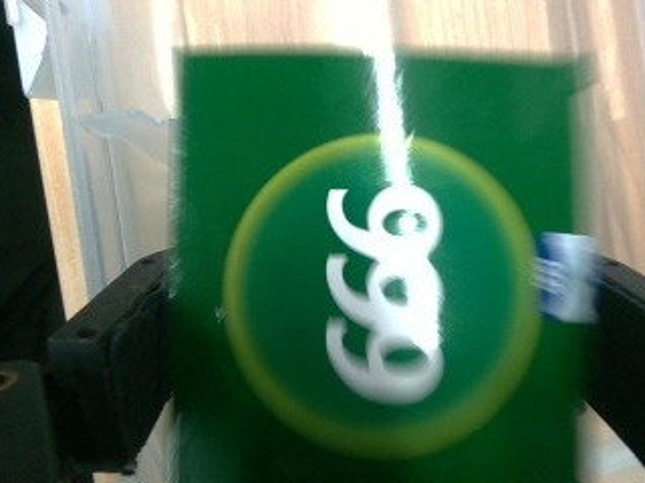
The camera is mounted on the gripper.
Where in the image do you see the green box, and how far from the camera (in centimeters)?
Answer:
<373, 272>, 6.6 centimeters
